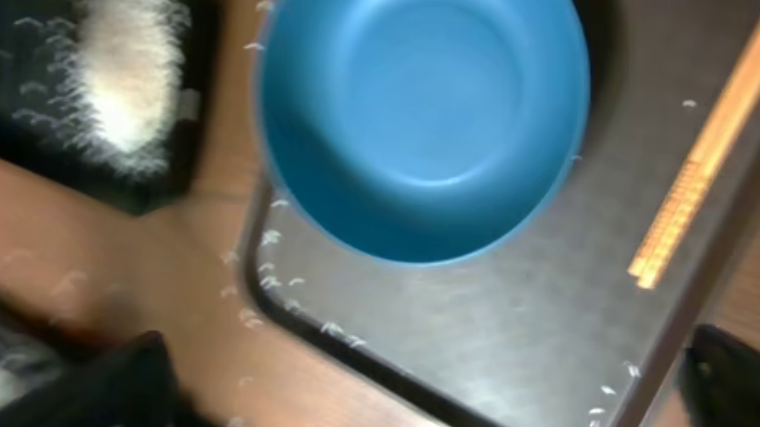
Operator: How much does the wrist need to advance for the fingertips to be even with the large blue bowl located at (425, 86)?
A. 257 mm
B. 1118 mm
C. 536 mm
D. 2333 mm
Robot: A
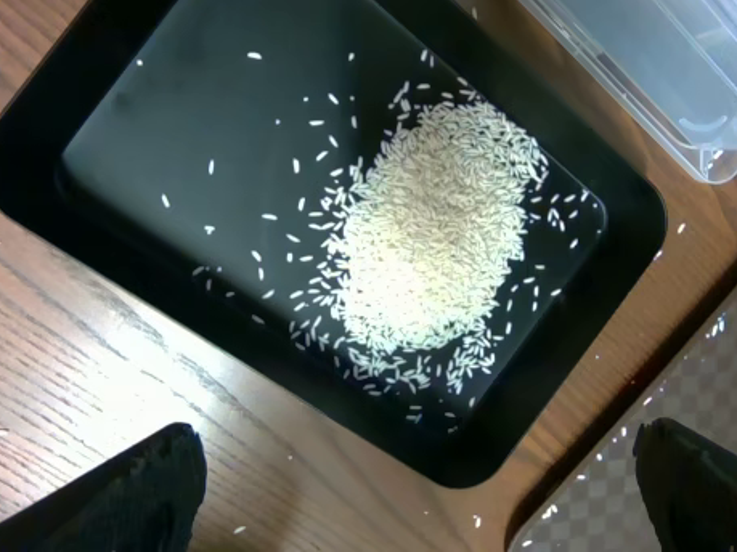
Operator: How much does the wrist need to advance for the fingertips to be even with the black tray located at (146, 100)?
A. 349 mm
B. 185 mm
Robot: B
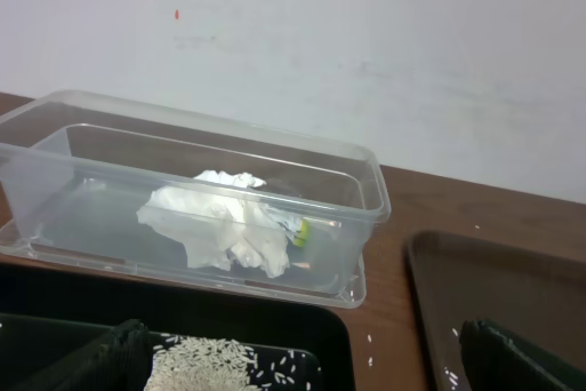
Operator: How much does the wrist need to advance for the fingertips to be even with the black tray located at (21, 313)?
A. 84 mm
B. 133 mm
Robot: B
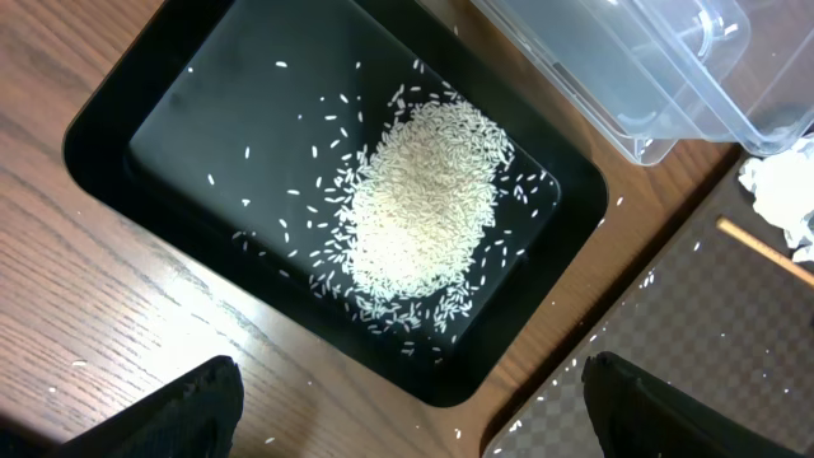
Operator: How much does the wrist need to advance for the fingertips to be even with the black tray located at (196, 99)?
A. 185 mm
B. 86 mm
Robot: A
